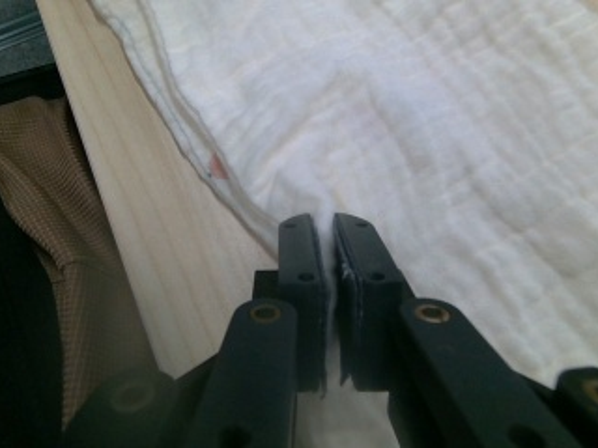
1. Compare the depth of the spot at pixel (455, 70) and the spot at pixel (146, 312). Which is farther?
Looks like the spot at pixel (455, 70).
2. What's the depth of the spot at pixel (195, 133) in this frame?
It's about 13 cm away.
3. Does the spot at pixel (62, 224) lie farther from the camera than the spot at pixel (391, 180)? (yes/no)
Yes.
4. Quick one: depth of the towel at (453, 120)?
Depth: 13 cm.
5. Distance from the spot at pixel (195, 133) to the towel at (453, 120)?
About 8 cm, straight-line.
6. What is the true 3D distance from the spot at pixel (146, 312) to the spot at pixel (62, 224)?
About 12 cm, straight-line.
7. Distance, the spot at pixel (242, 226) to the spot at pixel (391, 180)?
It's about 5 cm.
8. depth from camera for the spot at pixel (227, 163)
It's 12 cm away.
